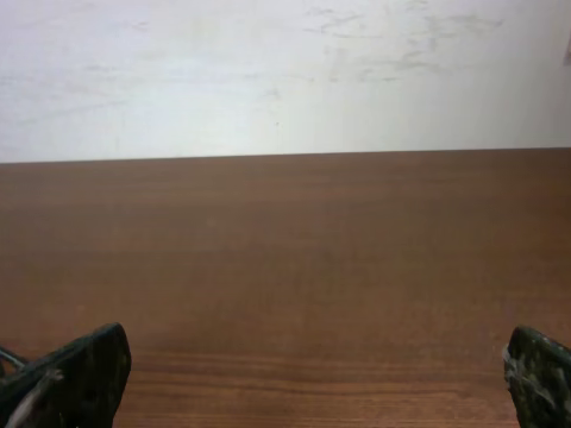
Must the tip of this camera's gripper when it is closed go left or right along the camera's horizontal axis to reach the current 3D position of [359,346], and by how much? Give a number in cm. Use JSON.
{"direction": "right", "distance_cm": 5.0}

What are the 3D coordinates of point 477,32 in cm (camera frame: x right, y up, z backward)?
(26.3, 24.8, -50.3)

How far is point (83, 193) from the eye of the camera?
56.6cm

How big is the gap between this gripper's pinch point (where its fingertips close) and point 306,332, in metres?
0.225

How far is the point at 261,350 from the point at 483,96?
1.587 feet

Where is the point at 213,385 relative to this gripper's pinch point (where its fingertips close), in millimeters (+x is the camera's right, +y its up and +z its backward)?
(-59, -88, -185)

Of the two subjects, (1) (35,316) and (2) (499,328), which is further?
(1) (35,316)

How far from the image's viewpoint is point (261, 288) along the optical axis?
14.23 inches

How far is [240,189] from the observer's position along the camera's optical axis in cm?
53.7

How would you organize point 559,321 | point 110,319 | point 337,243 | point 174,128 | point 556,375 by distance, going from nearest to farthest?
point 556,375 → point 559,321 → point 110,319 → point 337,243 → point 174,128

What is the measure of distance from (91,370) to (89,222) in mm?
456

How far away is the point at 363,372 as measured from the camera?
27.4 centimetres

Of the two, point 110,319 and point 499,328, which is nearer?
point 499,328

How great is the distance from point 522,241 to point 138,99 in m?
0.561

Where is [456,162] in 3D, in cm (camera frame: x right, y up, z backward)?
(25.5, 7.7, -55.6)

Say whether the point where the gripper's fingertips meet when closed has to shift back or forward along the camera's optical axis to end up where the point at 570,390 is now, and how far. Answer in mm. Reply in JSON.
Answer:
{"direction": "back", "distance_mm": 27}

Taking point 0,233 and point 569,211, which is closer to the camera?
point 569,211

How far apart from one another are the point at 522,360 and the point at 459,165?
1.670ft

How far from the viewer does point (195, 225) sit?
0.468 metres

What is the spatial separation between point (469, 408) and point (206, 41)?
0.535m

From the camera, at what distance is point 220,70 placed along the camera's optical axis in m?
0.571

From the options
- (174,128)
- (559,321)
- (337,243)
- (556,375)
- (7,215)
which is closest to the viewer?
(556,375)

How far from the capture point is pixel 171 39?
556mm

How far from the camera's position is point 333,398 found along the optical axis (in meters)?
0.260

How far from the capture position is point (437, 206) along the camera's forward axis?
457 mm

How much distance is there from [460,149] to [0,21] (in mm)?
697

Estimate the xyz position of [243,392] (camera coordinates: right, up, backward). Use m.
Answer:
(-0.029, -0.125, -0.272)
